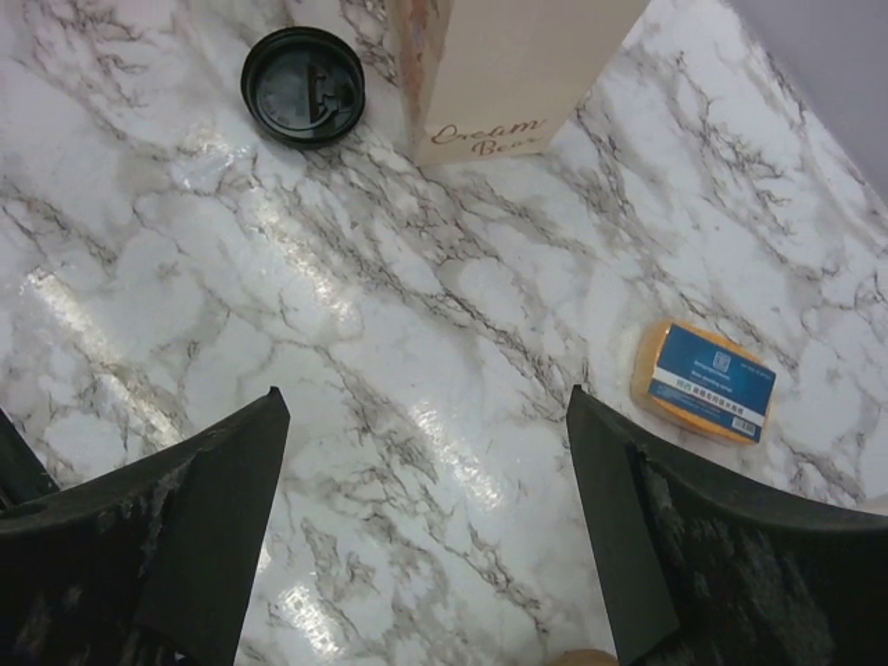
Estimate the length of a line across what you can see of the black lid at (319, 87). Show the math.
Real size ≈ 9.1 cm
Endpoints: (242, 87), (364, 87)
Apparent size = 364 - 242 = 122 px
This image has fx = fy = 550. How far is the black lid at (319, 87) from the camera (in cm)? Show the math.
Distance from the camera = focal length * real size / apparent size = 550 * 9.1 / 122 = 41.0 cm
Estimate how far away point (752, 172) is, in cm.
50.1
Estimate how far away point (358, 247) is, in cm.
42.7
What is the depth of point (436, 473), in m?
0.413
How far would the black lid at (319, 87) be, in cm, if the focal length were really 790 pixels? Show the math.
Distance from the camera = focal length * real size / apparent size = 790 * 9.1 / 122 = 58.9 cm
